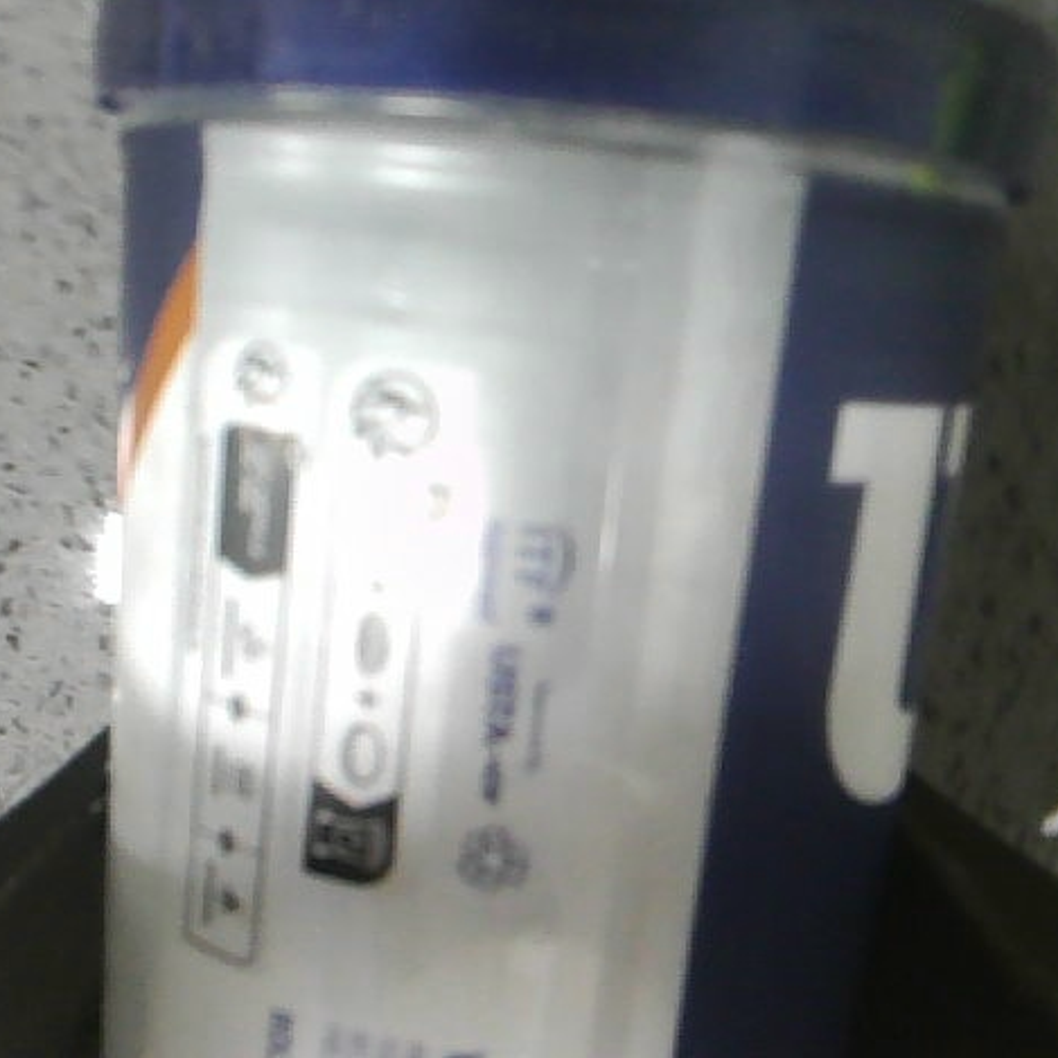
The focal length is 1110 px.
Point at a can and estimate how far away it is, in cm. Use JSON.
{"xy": [556, 301], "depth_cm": 6.8}
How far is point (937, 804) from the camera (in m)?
0.088
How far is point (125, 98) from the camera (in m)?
0.077
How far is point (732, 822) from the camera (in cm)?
7.7
